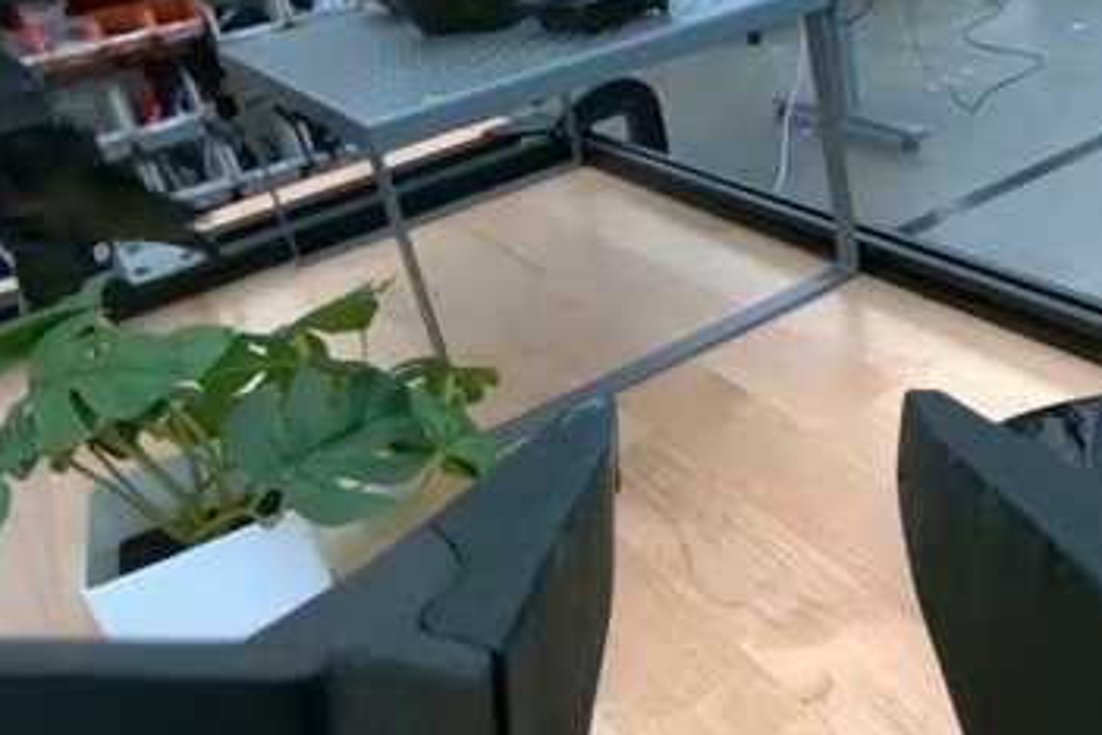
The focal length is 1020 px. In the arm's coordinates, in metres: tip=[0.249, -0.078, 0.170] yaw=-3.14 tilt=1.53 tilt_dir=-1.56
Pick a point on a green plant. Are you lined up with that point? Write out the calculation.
Green plant: at (309, 431)
Spot straight below the gripper: below the picture
Gap right in the picture ≈ -0.131 m
Gap up in the picture ≈ 0.162 m
Picture right, in the arm's axes = (cos(yaw), sin(yaw)) = (cos(-3.14), sin(-3.14)) = (-1.000, -0.002)
Picture up, in the arm's axes = (-sin(yaw), cos(yaw)) = (0.002, -1.000)
Move = gap right × picture right + gap up × picture up = -0.131 × (-1.000, -0.002) + 0.162 × (0.002, -1.000) = (0.131, -0.162) m
Goal = tip + move = (0.249, -0.078) + (0.131, -0.162) = (0.380, -0.240) m
Distance to move = √(0.131² + (-0.162)²) = 0.208 m
Lined up (within 0.02 m)? 0.208 ≥ 0.02, so no
